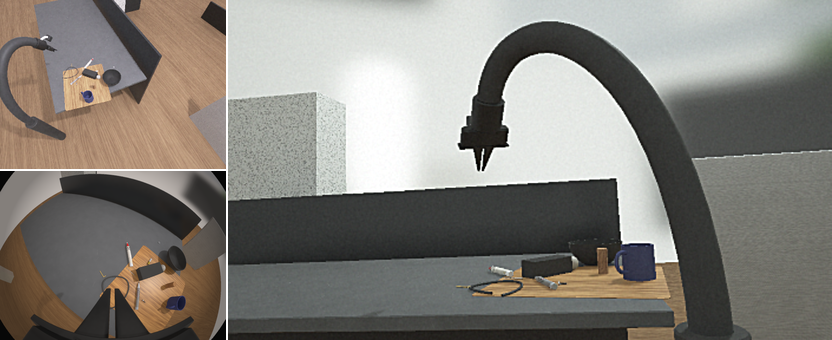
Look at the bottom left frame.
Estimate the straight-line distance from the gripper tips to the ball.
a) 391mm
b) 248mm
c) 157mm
a
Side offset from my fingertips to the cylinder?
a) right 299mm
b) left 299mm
a
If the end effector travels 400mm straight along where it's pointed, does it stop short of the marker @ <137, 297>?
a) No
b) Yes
a
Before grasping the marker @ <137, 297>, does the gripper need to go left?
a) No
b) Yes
a
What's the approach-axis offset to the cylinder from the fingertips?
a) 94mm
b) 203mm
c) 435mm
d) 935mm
b
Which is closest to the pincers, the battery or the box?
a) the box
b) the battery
a
